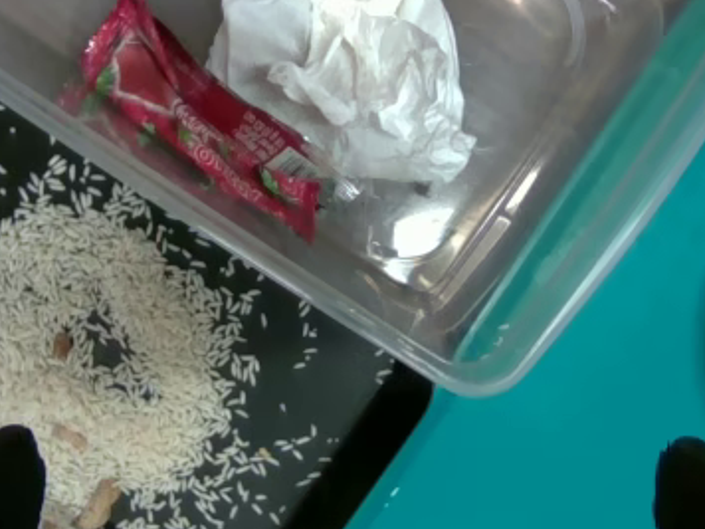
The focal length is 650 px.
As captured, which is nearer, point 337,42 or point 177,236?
point 337,42

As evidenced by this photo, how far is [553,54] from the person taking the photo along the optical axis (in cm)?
28.6

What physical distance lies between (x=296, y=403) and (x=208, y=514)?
0.067 meters

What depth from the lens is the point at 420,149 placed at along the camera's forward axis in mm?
254

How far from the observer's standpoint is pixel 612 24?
284mm

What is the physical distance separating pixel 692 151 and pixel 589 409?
0.514 ft

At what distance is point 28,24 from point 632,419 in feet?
1.081

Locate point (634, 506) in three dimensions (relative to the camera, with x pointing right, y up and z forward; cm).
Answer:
(13.9, -11.9, 32.0)

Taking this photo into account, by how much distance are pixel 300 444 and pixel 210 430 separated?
0.137 feet

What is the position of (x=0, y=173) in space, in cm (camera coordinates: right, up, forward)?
(-15.5, 4.0, 28.1)

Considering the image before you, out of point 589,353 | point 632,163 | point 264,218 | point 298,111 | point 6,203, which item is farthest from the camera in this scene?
point 589,353

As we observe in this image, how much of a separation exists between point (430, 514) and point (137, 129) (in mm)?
221

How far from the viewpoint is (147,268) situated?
0.290 meters

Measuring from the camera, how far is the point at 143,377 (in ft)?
0.971

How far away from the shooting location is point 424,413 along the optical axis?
29.3 cm

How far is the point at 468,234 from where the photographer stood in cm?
29.5

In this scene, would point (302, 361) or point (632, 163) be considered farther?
point (302, 361)

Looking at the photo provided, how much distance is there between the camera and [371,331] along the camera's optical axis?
0.663 feet

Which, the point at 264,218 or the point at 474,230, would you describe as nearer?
the point at 264,218

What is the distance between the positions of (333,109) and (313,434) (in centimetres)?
15.2

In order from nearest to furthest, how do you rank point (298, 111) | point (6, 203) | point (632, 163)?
point (632, 163) < point (298, 111) < point (6, 203)

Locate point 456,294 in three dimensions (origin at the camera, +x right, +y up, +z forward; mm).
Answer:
(48, -13, 298)

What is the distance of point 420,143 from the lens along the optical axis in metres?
0.253
